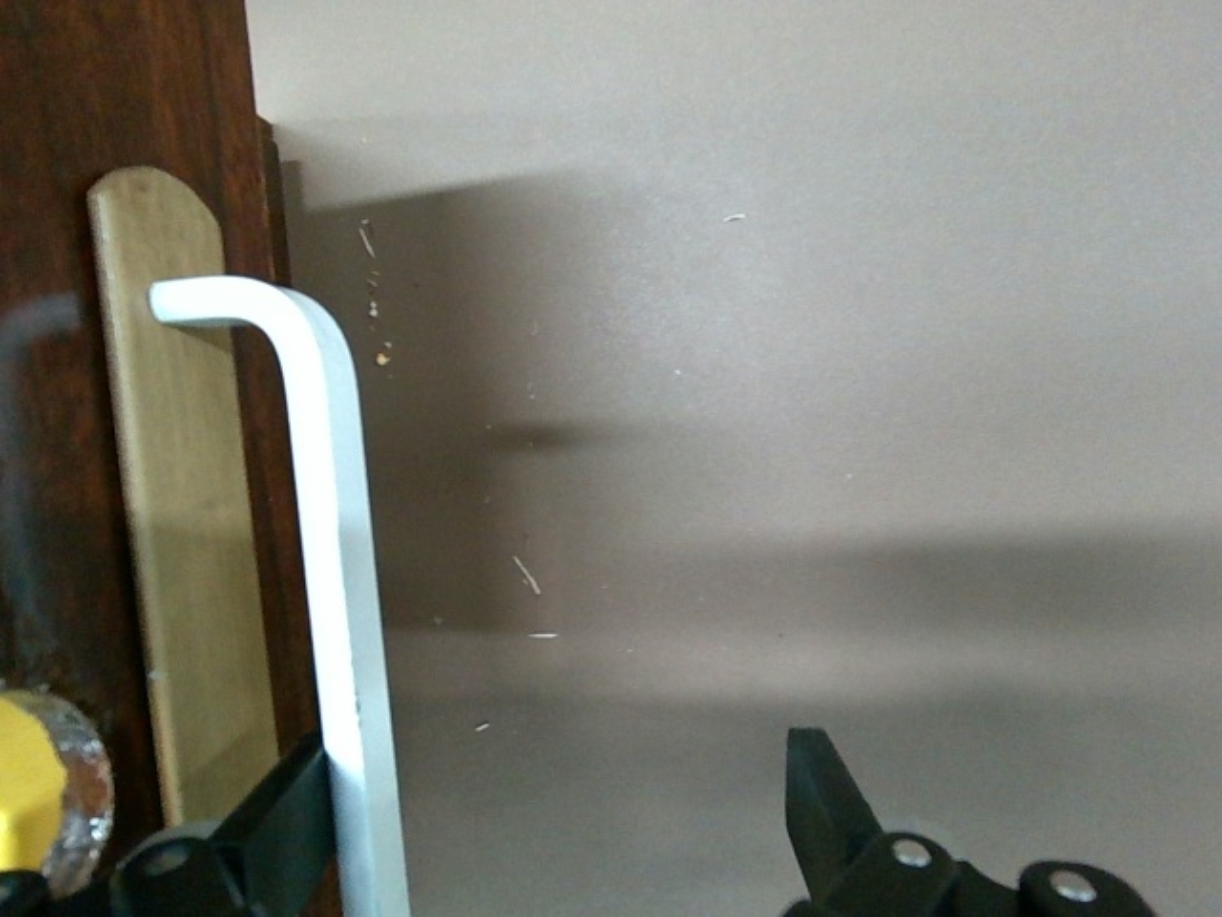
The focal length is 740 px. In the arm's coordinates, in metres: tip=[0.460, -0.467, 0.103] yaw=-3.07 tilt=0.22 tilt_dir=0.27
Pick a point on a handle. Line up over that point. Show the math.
Handle: pixel (342, 574)
Where the gripper would land: (654, 597)
Offset right in the picture ~ -0.031 m
Offset up in the picture ~ 0.048 m
Picture right, in the arm's axes = (cos(yaw), sin(yaw)) = (cos(-3.07), sin(-3.07)) = (-0.997, -0.072)
Picture up, in the arm's axes = (-sin(yaw), cos(yaw)) = (0.072, -0.997)
Move = offset right * picture right + offset up * picture up = -0.031 * (-0.997, -0.072) + 0.048 * (0.072, -0.997) = (0.034, -0.046) m
Goal = tip + move = (0.460, -0.467) + (0.034, -0.046) = (0.494, -0.513) m
Distance to move = sqrt(0.034**2 + (-0.046)**2) = 0.057 m
Lined up to begin with (within 0.02 m)? 0.057 >= 0.02, so no
